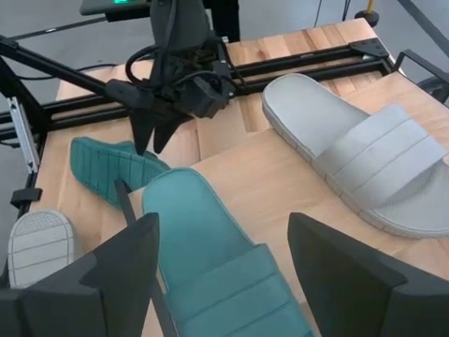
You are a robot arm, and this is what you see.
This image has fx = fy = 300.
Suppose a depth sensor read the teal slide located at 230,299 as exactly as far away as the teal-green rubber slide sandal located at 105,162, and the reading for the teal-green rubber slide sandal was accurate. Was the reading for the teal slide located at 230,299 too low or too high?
Too high
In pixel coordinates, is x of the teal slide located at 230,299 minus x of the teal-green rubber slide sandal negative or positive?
Positive
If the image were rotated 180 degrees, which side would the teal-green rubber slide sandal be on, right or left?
Right
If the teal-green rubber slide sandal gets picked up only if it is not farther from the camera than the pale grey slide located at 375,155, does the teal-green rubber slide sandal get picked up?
No
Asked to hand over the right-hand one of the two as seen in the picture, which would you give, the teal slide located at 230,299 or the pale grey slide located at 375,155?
The pale grey slide
